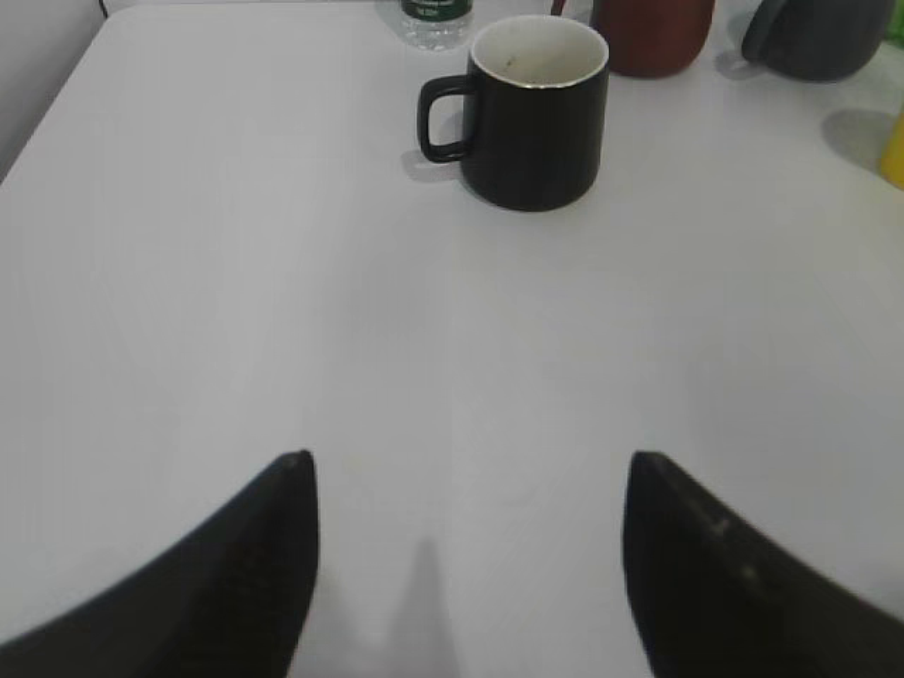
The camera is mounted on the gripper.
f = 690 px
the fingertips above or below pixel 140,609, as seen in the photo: above
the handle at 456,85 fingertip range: 33 cm
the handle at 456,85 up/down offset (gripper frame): up by 6 cm
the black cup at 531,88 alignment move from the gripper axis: right by 4 cm, then up by 6 cm
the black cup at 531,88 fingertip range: 30 cm
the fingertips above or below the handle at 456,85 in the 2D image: below
